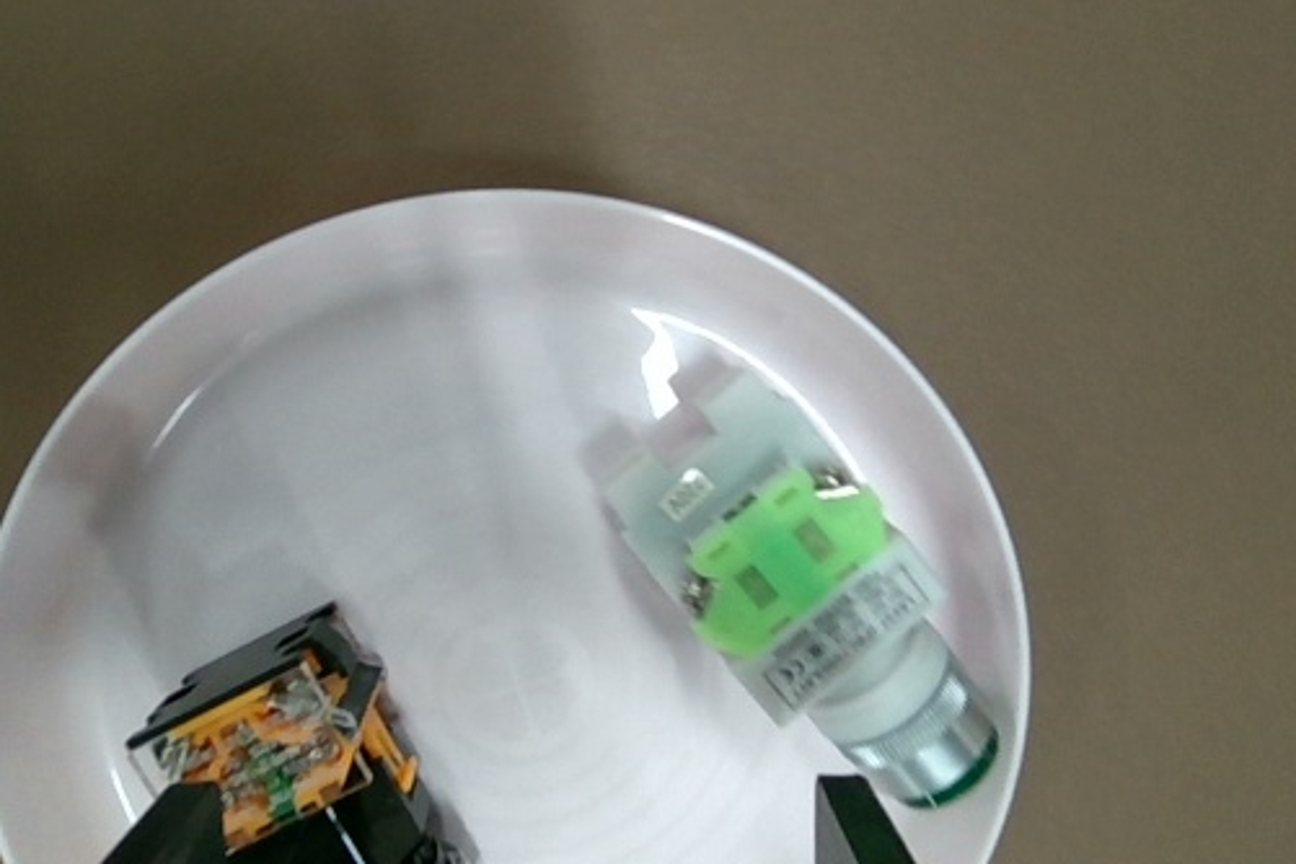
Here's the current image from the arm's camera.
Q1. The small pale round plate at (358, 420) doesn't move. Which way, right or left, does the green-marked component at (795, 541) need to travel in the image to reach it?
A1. left

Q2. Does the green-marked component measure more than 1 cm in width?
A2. Yes

